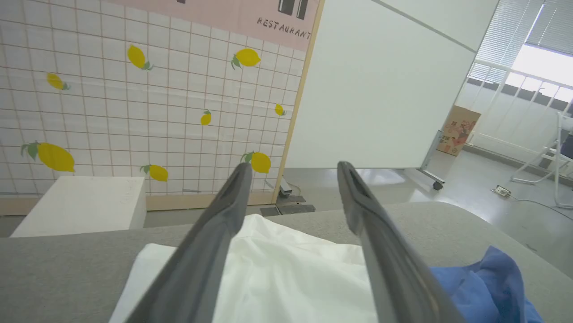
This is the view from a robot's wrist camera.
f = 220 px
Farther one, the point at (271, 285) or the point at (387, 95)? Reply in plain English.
The point at (387, 95) lies farther out.
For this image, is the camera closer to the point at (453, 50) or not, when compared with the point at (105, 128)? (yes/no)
no
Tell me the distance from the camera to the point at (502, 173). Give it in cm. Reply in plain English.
Maybe 221.5 cm.
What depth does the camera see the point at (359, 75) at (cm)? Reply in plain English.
The camera is 102.0 cm from the point at (359, 75).
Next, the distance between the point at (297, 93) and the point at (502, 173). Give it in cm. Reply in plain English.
270.8 cm
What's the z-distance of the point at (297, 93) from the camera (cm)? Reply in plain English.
Around 75.7 cm.
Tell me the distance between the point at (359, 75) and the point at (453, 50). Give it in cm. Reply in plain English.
Estimated: 62.8 cm.
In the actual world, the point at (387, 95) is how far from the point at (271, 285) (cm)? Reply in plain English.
115.4 cm or so.
